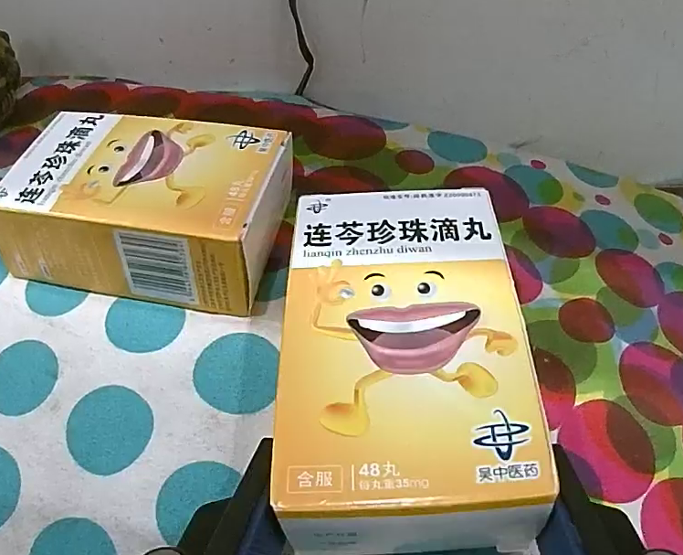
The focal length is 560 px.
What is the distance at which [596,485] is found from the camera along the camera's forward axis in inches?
4.85

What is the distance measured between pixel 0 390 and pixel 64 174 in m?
0.06

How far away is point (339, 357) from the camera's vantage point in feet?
0.36

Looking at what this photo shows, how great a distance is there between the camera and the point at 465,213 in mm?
137

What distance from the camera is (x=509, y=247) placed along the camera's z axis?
0.18 m

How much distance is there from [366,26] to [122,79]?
0.12 meters

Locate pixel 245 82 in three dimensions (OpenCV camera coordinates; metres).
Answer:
(-0.045, -0.087, 0.240)

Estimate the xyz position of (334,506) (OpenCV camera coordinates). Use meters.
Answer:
(-0.002, 0.039, 0.091)

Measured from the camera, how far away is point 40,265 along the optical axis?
0.15m

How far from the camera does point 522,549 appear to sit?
0.11 m

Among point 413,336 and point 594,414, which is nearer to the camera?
point 413,336

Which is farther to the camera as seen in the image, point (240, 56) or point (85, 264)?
point (240, 56)

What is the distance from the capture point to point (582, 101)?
0.21 metres

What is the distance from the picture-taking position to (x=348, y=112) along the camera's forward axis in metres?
0.24

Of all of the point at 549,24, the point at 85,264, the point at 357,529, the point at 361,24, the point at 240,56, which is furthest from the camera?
the point at 240,56

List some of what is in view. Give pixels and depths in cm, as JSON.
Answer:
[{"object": "yellow medicine box", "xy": [410, 370], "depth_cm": 10.8}]

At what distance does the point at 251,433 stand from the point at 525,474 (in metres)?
0.07

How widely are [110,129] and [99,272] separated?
4.7cm
